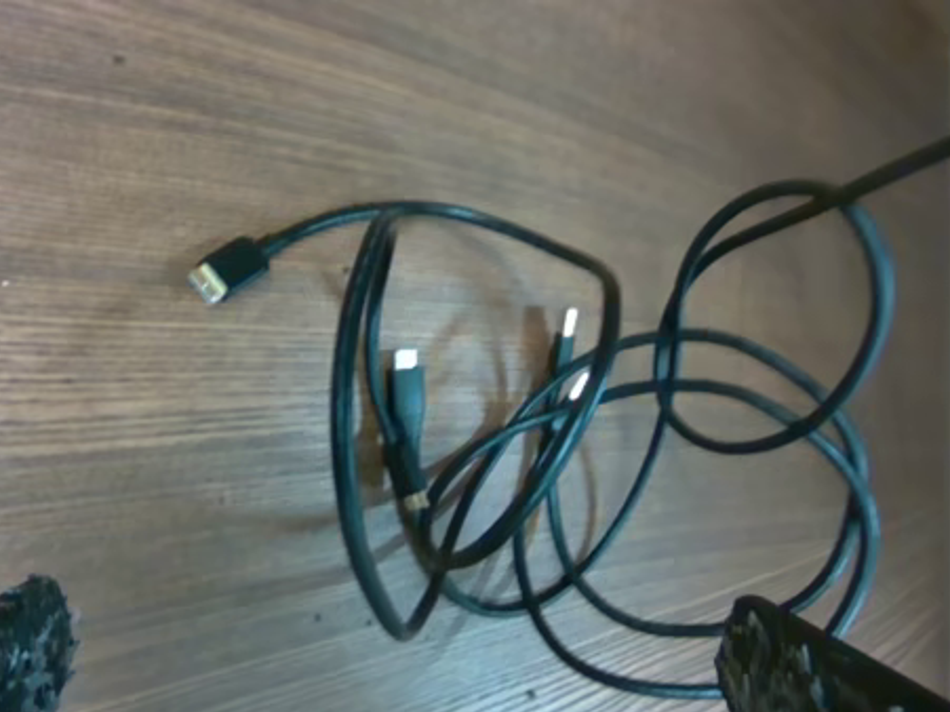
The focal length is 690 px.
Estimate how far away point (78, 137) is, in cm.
20.6
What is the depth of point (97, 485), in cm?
21.0
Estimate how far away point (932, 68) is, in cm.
69.6
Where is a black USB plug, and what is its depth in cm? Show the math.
Pixel: (232, 264)
Edge pixels: (196, 289), (263, 248)
Size in the image = √((263 − 196)² + (289 − 248)²) = 79 px
True size ≈ 2.6 cm
Depth = focal length × true size / size in the image = 690 × 2.6 / 79 = 22.7 cm
